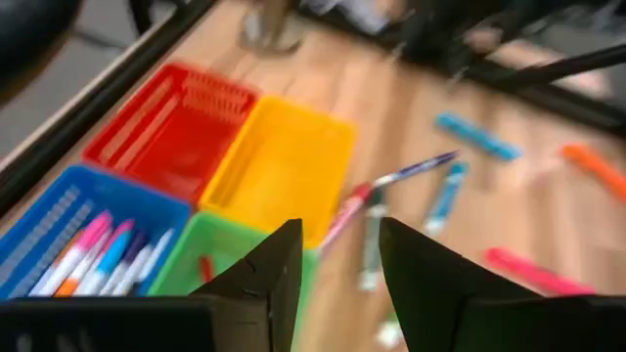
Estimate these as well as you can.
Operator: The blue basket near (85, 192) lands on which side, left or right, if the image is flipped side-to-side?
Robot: right
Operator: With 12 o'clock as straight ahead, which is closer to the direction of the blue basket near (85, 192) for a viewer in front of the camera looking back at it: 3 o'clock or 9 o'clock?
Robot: 3 o'clock
